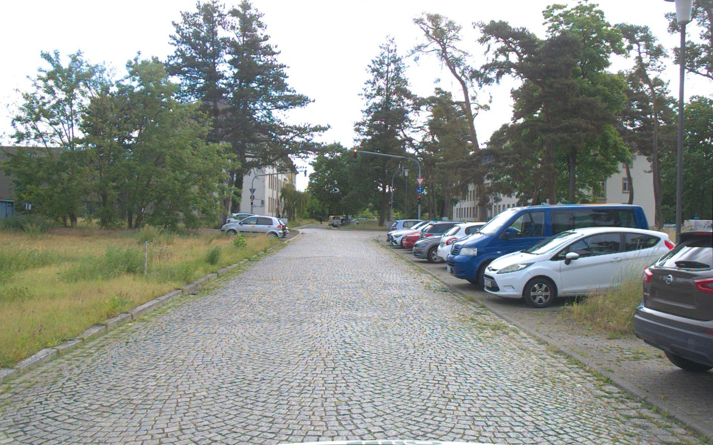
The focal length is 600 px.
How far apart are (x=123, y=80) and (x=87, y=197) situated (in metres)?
6.73

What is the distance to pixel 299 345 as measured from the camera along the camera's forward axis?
737 cm

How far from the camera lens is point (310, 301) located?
36.5 feet

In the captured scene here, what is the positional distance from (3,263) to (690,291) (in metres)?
14.0

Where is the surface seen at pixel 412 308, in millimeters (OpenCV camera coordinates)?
(893, 1529, 10703)

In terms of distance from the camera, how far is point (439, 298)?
1232 centimetres

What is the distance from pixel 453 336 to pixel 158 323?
14.5ft

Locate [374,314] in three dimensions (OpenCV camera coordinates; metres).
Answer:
(0.21, 1.53, 10.09)

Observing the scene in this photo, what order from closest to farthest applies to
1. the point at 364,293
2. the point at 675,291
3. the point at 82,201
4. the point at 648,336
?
the point at 675,291 → the point at 648,336 → the point at 364,293 → the point at 82,201

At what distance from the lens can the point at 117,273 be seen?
12.6 m

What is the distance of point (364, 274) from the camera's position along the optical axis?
16.3m

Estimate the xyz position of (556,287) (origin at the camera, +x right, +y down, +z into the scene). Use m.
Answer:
(3.78, 1.28, 11.66)

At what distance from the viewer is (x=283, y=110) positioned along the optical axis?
57.8 m

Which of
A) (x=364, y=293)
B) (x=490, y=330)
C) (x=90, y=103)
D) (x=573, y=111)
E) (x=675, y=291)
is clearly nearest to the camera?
(x=675, y=291)

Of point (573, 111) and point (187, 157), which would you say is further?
point (573, 111)

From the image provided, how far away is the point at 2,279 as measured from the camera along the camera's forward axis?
460 inches

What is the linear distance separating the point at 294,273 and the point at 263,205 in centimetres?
6079

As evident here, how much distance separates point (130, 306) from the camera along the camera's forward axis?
32.1ft

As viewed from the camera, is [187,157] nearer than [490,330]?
No

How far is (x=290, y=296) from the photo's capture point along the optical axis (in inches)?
459

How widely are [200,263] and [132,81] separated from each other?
22234mm

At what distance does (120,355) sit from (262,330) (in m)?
1.96

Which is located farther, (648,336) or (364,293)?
(364,293)
